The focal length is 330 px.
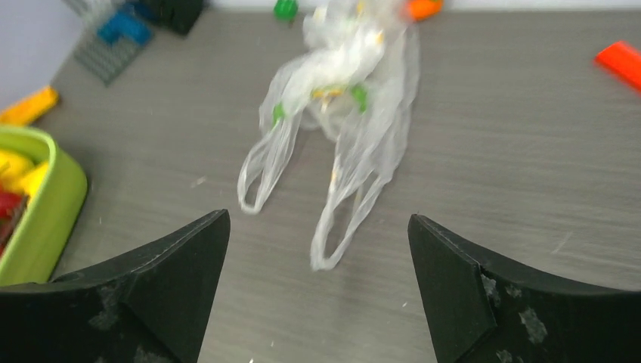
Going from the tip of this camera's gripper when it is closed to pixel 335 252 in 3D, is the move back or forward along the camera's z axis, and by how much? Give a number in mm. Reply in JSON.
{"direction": "forward", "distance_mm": 208}

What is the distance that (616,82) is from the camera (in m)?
0.371

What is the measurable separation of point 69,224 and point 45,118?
0.264 meters

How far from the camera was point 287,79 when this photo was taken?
0.373 metres

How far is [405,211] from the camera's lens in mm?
370

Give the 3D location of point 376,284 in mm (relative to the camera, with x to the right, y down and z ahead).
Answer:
(58, 108, 346)

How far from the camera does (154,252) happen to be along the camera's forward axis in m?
0.096

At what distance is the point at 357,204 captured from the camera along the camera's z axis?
0.387m

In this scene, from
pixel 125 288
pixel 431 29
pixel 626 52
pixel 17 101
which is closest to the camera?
pixel 125 288

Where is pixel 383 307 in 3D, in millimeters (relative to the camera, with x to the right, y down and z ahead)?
(63, 129, 336)

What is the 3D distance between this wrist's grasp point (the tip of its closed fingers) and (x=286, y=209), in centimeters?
26.0

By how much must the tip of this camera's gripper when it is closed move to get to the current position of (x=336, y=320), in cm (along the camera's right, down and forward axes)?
(1.8, 12.7, 19.2)

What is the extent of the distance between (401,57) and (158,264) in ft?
1.187

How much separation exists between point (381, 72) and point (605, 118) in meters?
0.252

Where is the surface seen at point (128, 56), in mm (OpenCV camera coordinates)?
(-354, -230, 590)

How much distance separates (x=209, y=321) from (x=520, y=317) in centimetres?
37.5

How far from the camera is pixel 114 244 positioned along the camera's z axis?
446 millimetres

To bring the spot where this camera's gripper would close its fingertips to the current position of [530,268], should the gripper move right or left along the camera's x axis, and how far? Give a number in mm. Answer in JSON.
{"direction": "right", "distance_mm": 58}

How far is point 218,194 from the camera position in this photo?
1.435ft

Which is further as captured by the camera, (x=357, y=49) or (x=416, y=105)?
(x=416, y=105)

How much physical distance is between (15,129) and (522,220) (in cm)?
67.8

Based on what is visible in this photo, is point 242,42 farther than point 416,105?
Yes

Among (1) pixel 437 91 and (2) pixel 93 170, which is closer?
(1) pixel 437 91

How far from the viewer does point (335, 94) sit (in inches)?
14.52

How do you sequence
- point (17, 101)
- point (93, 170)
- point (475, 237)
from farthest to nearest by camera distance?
point (17, 101)
point (93, 170)
point (475, 237)

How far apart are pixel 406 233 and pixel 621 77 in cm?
30.4

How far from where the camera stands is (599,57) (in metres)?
0.381
